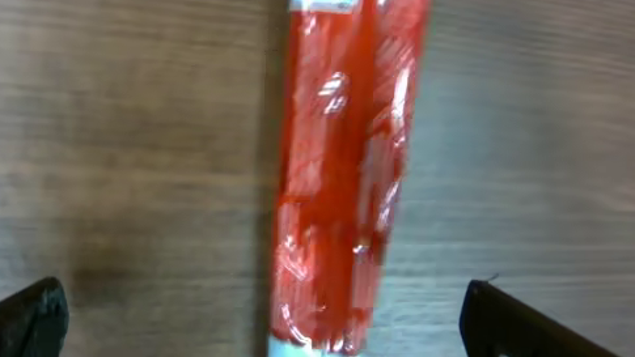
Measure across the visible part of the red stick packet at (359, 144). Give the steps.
Physical span ≈ 3.1 cm
Edges: (283, 140), (405, 147)
Span in the image = √((405 - 283)² + (147 - 140)²) = 122 px
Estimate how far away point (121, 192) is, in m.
0.102
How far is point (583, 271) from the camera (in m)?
0.148
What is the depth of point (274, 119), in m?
0.107
